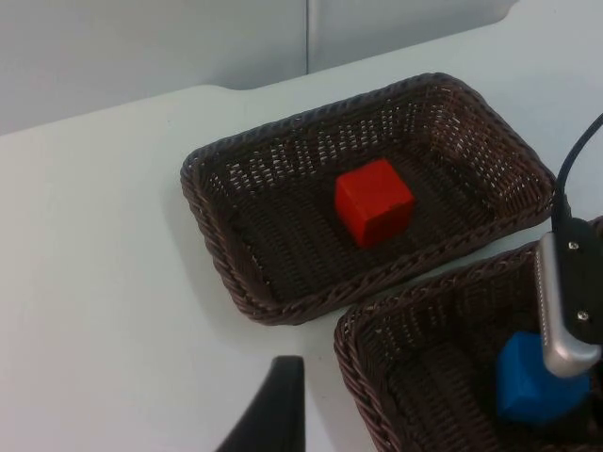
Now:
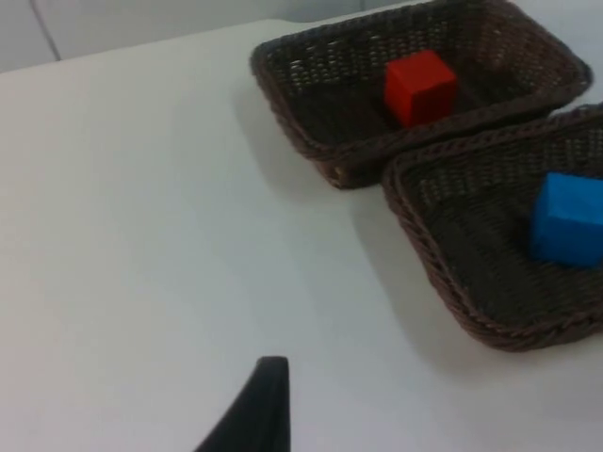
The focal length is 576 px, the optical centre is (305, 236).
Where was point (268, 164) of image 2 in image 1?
[208, 289]
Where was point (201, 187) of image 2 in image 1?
[132, 325]
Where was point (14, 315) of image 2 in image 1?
out of view
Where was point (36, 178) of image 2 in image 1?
out of view
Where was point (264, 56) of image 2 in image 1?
[197, 168]
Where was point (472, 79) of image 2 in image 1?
[429, 172]
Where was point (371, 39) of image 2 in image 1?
[319, 134]
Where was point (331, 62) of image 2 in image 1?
[274, 162]
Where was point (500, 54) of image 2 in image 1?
[459, 144]
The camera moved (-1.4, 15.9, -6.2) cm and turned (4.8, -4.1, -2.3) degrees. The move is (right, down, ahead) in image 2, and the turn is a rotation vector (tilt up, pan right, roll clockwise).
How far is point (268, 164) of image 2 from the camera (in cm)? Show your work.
Match in image 1: (208, 289)
Lens distortion: small
Corrected for the turn = (208, 289) rotated by (-4.8, 4.1, 2.3) degrees = (246, 334)
Shift in y = 334 − 164 = 170 px
Pixels from centre = 334 − 236 = 98 px
Depth = (focal length × move down − pixels from centre × move ahead) ÷ shift = (576 × 15.9 − 98 × (-6.2)) ÷ 170 = (9158.4 − (-607.6)) ÷ 170 = 9766 ÷ 170 = 57.4 cm
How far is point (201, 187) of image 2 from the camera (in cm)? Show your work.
Match in image 1: (132, 325)
Lens distortion: small
Corrected for the turn = (132, 325) rotated by (-4.8, 4.1, 2.3) degrees = (169, 367)
Shift in y = 367 − 187 = 180 px
Pixels from centre = 367 − 236 = 131 px
Depth = (focal length × move down − pixels from centre × move ahead) ÷ shift = (576 × 15.9 − 131 × (-6.2)) ÷ 180 = (9158.4 − (-812.2)) ÷ 180 = 9970.6 ÷ 180 = 55.4 cm
